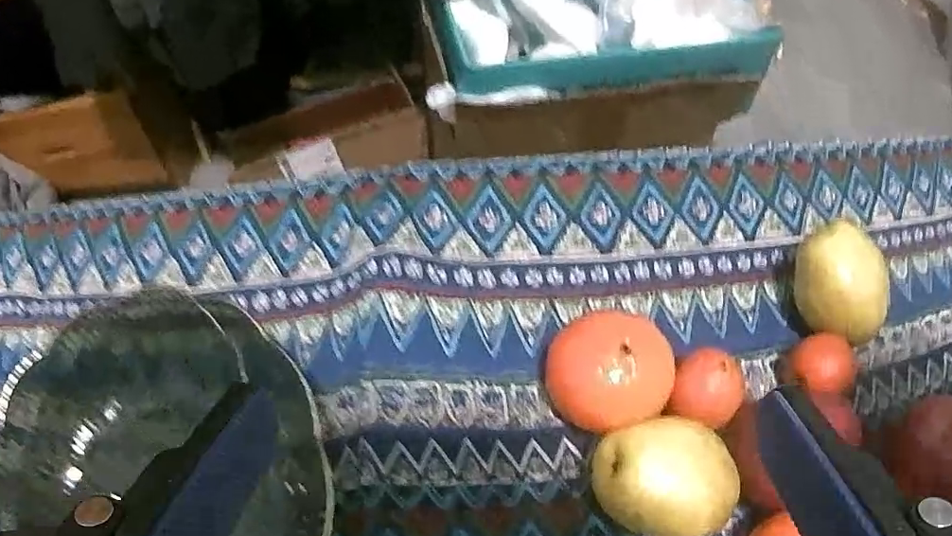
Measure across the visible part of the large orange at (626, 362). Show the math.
Actual size ≈ 6.6 cm
Edge pixels: (548, 391), (670, 347)
Apparent size = √((670 − 548)² + (391 − 347)²) = 130 px
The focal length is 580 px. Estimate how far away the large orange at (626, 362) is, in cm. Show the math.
Depth = focal length × actual size ÷ apparent size = 580 × 6.6 ÷ 130 = 29.4 cm
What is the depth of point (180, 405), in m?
0.297
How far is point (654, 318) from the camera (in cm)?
34.8
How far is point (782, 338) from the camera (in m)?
0.344
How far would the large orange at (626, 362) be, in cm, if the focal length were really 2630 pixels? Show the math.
Depth = focal length × actual size ÷ apparent size = 2630 × 6.6 ÷ 130 = 133.5 cm
